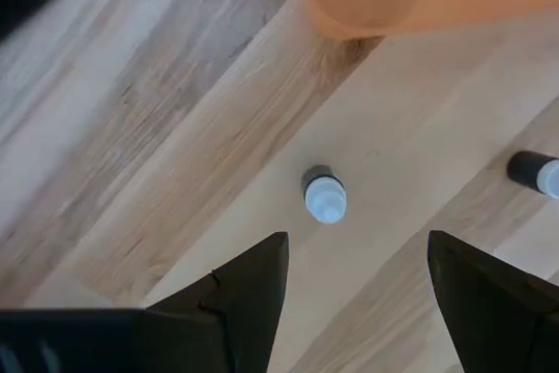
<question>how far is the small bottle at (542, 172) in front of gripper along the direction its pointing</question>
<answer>Something like 61 mm.</answer>
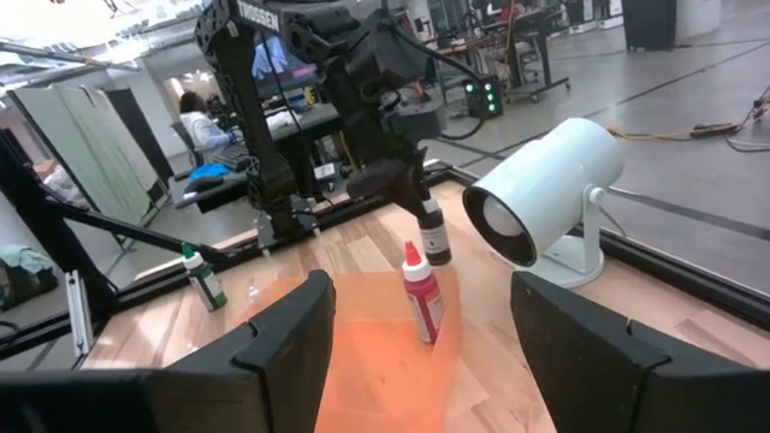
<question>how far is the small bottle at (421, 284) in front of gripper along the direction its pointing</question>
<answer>Something like 249 mm.</answer>
